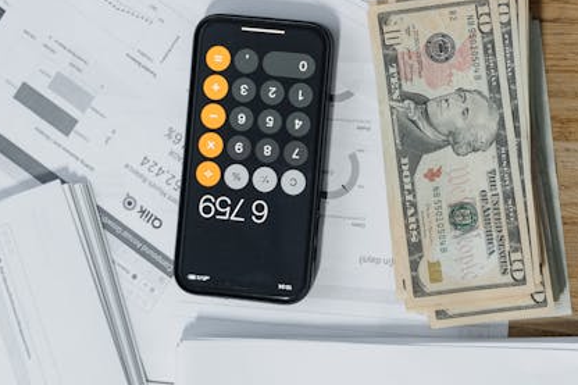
How long is it, the black smartphone near (x=254, y=159)? Tell me briefly.
Answer:
About 0.142 m.
What's the actual width across the black smartphone near (x=254, y=159)? Tell me briefly.
Answer:
The black smartphone near (x=254, y=159): about 0.072 m.
Q: distance between the stack of banknotes near (x=467, y=145) and the black smartphone near (x=254, y=159)? Tell me briefly.
Answer:
Estimated: 0.109 m.
